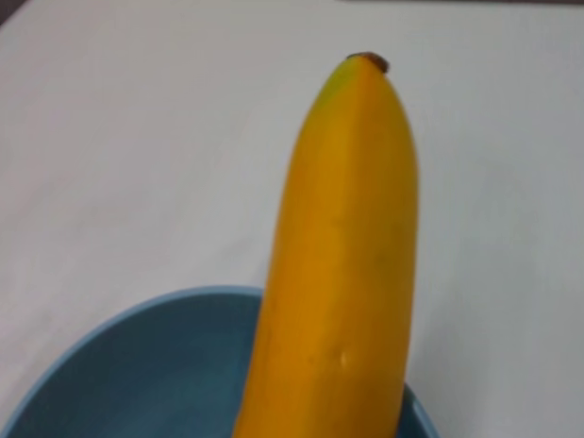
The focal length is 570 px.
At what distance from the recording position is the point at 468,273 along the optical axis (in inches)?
11.95

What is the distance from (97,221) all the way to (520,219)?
289 millimetres

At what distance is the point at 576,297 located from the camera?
0.912ft

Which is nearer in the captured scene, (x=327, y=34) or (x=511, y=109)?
(x=511, y=109)

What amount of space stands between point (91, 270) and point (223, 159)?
12.1cm

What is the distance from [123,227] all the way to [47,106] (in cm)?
20.5

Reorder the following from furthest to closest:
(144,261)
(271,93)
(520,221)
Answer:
1. (271,93)
2. (144,261)
3. (520,221)

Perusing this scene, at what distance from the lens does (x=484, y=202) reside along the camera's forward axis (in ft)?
1.076

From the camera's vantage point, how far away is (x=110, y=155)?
46.7 cm

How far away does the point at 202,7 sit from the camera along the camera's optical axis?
0.572 metres

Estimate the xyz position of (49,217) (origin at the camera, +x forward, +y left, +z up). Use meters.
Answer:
(0.441, 0.185, 0.001)

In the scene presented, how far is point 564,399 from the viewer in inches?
9.93

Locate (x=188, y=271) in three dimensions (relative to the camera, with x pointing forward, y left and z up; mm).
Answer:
(365, 66, -33)

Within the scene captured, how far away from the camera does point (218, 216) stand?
1.271ft

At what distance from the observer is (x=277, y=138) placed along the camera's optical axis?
41.8cm

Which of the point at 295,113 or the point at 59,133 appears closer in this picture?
the point at 295,113

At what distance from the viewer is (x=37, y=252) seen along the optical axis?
1.382 ft

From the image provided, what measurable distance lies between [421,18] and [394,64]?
0.055 meters

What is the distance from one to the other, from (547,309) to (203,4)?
1.461 ft

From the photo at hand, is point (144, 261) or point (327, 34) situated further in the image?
point (327, 34)

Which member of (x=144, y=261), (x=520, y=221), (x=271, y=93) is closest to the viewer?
(x=520, y=221)

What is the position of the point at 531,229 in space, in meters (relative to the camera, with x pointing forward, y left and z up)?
(0.308, -0.129, -0.006)

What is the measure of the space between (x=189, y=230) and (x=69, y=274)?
0.089 meters
